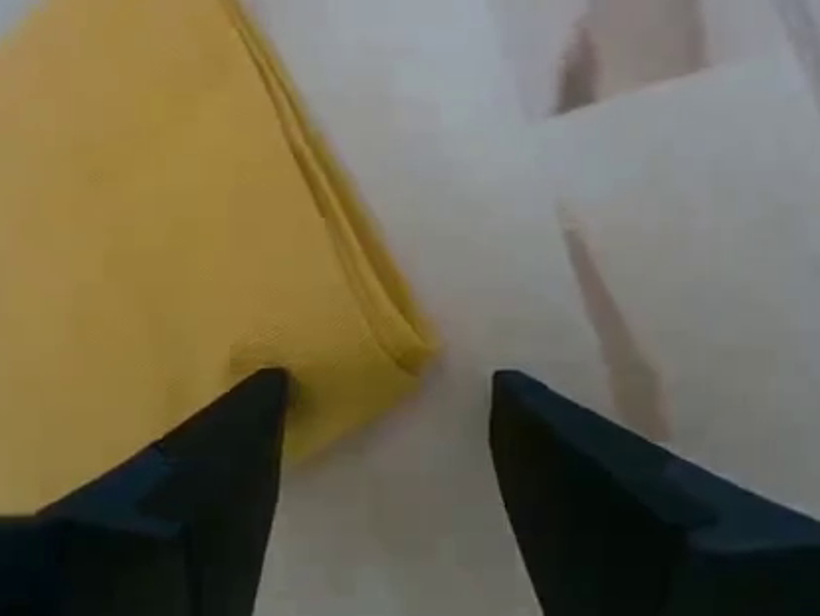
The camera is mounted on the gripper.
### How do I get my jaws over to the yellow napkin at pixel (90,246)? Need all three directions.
Move 6.2 centimeters to the left, 1.9 centimeters up and 3.5 centimeters forward.

